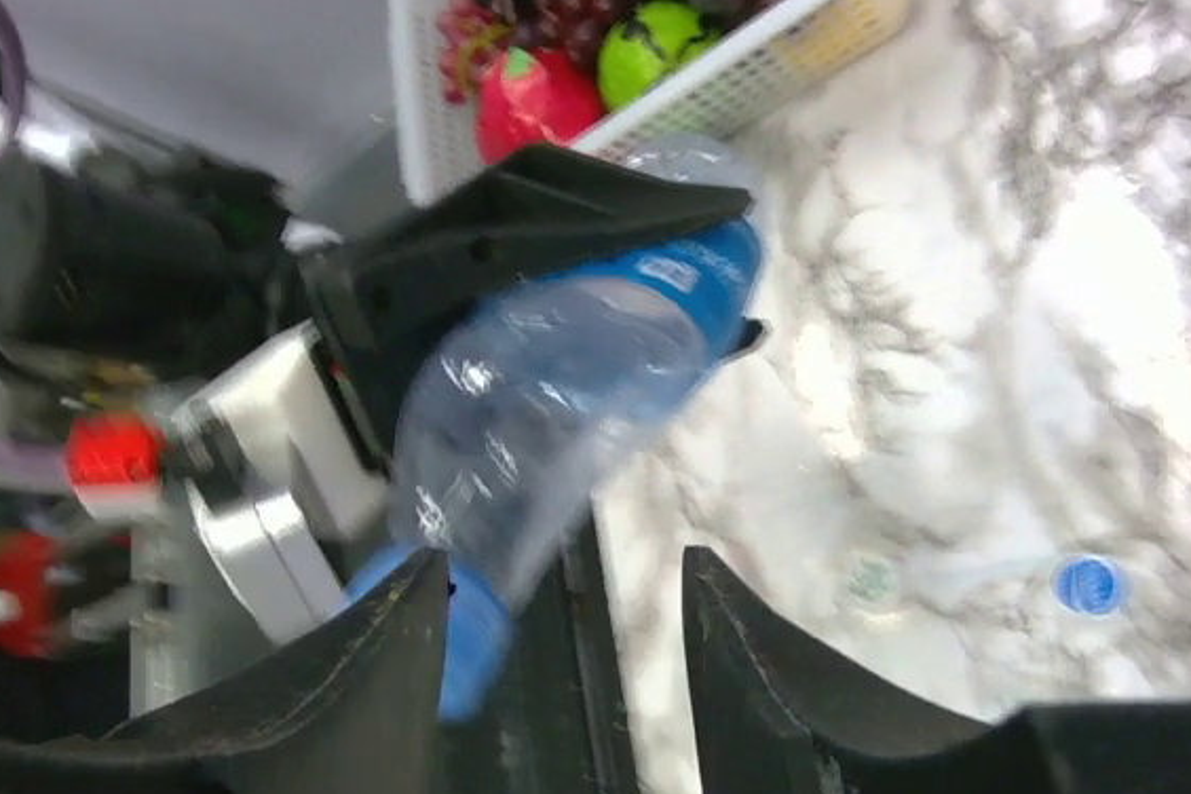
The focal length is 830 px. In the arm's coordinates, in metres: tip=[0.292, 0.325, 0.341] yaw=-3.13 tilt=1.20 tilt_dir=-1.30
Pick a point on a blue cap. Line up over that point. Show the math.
Blue cap: at (478, 619)
Spot straight below the gripper: (959, 626)
Error right in the picture ≈ -0.026 m
Error up in the picture ≈ -0.008 m
Picture right, in the arm's axes = (cos(yaw), sin(yaw)) = (cos(-3.13), sin(-3.13)) = (-1.000, -0.012)
Picture up, in the arm's axes = (-sin(yaw), cos(yaw)) = (0.012, -1.000)
Move = error right × picture right + error up × picture up = -0.026 × (-1.000, -0.012) + (-0.008) × (0.012, -1.000) = (0.026, 0.008) m
New position = tip + move = (0.292, 0.325) + (0.026, 0.008) = (0.318, 0.333) m
Length of the move = √(0.026² + 0.008²) = 0.027 m
Lined up to begin with (within 0.02 m)? 0.027 ≥ 0.02, so no
